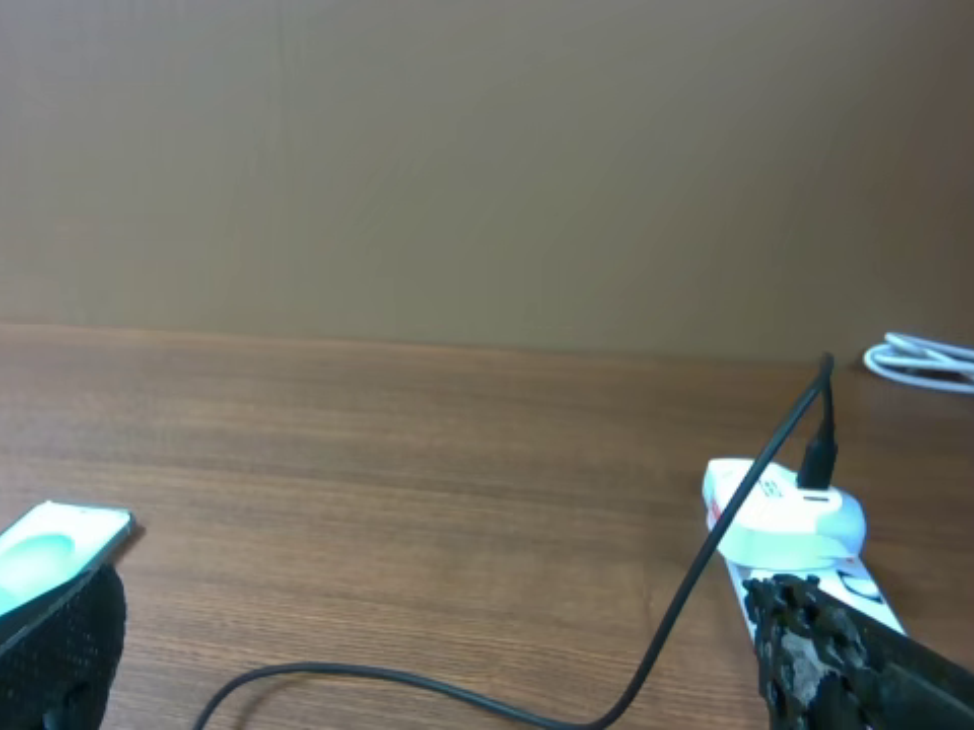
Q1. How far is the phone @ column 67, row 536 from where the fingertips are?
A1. 36 cm

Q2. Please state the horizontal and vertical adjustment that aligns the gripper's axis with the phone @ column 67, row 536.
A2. left 22 cm, then down 18 cm

